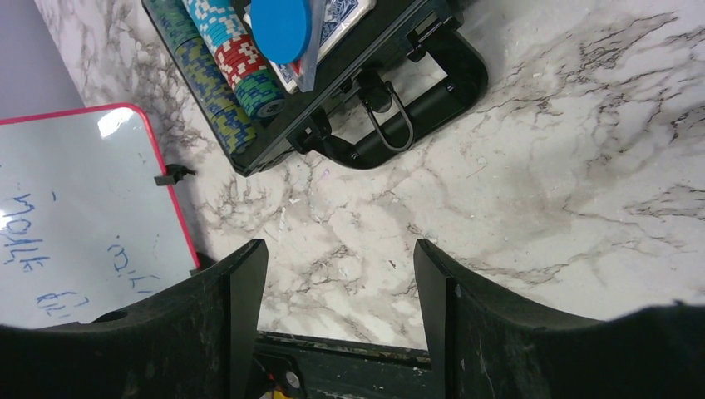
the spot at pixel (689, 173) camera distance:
185 millimeters
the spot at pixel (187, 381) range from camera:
77 millimeters
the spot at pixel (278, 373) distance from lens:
552 millimeters
